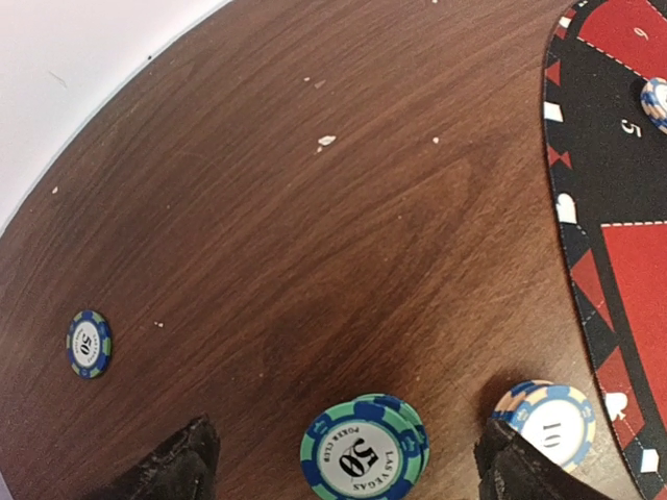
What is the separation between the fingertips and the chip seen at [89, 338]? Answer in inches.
6.5
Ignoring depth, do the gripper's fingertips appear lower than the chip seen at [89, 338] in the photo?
yes
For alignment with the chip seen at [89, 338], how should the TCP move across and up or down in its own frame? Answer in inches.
5.9 left and 0.9 down
